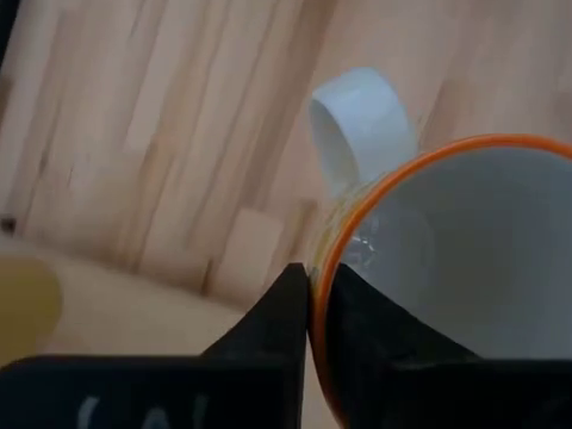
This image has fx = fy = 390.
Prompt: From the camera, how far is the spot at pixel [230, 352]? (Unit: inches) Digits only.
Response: 2.4

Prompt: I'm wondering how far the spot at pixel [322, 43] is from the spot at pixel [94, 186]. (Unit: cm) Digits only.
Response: 24.3

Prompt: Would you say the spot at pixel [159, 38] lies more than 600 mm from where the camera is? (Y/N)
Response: N

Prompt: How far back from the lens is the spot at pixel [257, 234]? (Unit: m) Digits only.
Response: 0.346

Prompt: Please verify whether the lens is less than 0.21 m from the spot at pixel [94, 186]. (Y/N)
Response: N

